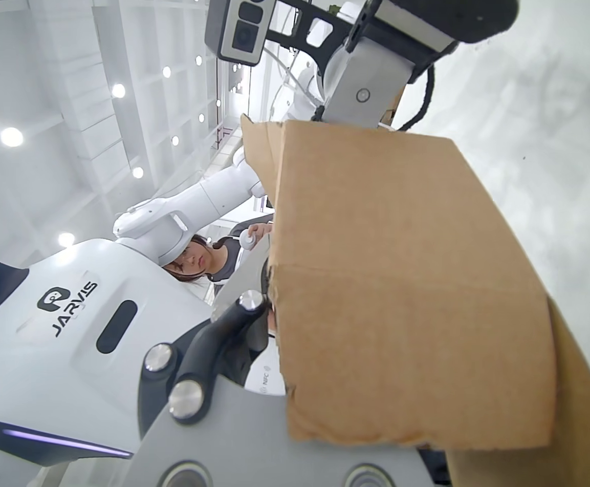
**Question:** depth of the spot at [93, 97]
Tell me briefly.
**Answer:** Depth: 3.79 m.

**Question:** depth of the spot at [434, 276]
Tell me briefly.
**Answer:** Depth: 0.06 m.

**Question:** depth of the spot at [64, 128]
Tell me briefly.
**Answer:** Depth: 3.62 m.

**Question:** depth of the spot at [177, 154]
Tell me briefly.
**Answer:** Depth: 5.84 m.

